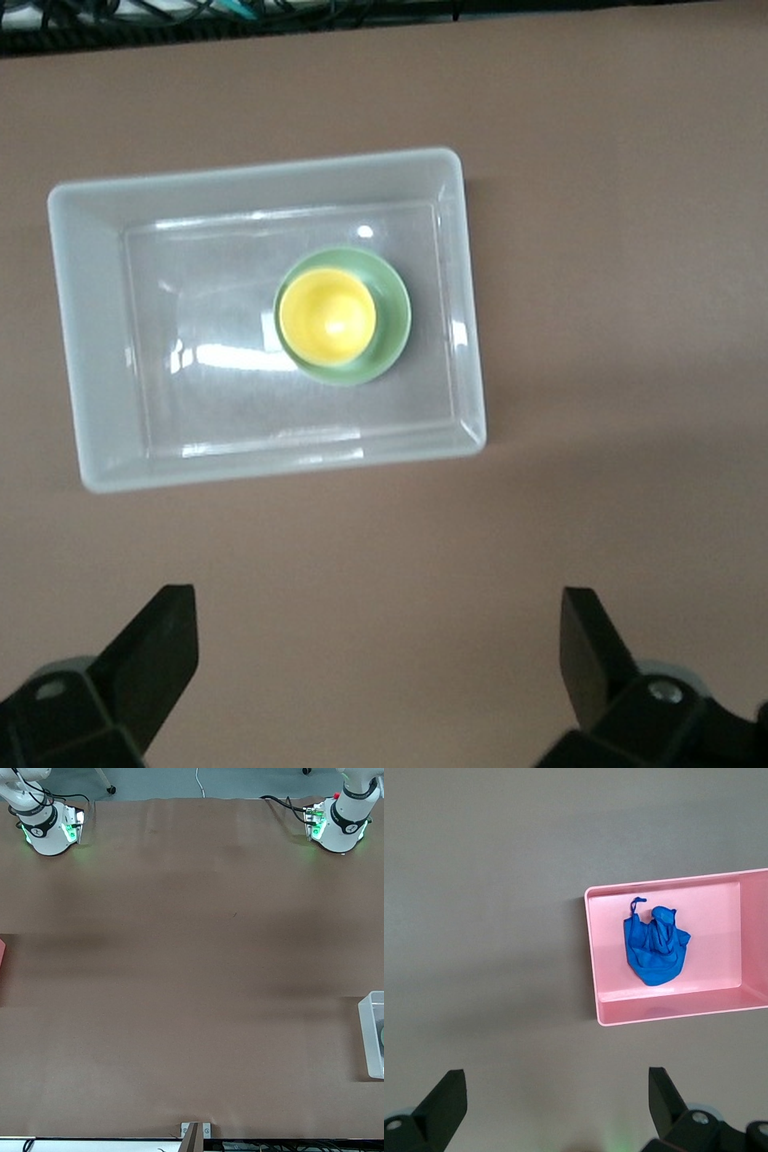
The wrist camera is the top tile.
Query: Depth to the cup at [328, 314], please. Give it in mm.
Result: Somewhere near 505 mm.
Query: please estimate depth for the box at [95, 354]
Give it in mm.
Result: Approximately 526 mm.
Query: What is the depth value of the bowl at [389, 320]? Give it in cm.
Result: Somewhere near 53.6 cm.
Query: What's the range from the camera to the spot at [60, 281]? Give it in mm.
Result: Depth: 493 mm.
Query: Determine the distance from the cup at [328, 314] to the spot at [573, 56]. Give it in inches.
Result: Roughly 13.5 in in a straight line.
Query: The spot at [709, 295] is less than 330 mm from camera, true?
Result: nope
